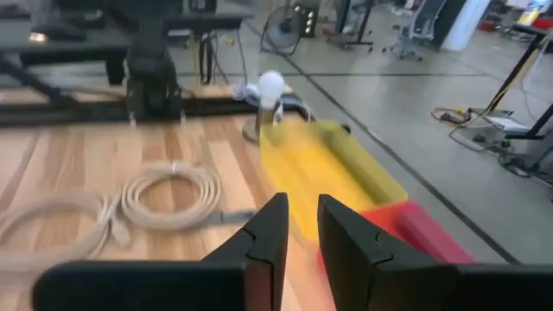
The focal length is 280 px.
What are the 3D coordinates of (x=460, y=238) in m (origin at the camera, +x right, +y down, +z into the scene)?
(1.089, 0.484, 1.682)

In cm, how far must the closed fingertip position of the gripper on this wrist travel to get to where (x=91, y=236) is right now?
37.9

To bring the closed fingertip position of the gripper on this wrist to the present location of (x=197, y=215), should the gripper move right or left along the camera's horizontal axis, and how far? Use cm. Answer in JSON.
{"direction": "left", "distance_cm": 13.2}

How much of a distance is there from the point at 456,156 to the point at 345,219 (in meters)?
2.846

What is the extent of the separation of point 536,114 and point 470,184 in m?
2.021

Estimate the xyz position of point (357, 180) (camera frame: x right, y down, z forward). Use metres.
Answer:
(0.161, 0.045, 0.577)

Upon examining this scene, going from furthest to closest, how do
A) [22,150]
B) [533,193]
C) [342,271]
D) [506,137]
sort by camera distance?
[506,137] → [533,193] → [22,150] → [342,271]

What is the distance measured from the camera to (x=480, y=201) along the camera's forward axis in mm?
2004

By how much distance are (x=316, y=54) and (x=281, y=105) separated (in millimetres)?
3707

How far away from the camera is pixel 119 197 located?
43.3 centimetres

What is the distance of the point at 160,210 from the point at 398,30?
5.796 metres

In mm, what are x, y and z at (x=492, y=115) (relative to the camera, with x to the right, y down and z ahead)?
(2393, -477, 3129)

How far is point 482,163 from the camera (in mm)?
2440

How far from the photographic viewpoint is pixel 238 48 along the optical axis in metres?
3.765

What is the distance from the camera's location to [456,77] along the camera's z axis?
430.5cm

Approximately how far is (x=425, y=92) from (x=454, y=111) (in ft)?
1.657

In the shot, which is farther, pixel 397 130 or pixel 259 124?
pixel 397 130

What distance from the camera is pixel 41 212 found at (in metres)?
0.405

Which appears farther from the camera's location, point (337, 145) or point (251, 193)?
point (337, 145)

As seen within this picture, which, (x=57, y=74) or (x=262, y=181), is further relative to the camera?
(x=57, y=74)

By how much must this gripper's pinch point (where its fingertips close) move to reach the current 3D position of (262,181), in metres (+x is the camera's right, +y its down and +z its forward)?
(-0.041, 0.026, 0.427)

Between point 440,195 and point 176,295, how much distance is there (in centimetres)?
227.8

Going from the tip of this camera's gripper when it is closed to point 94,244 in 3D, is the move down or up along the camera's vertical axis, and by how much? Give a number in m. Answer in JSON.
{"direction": "down", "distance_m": 0.096}

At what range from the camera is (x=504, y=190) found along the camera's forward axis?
2161 millimetres

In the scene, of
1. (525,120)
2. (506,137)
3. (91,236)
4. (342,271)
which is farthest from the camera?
(525,120)

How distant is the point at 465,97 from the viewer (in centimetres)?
368.4

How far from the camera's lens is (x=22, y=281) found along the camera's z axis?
12.91 inches
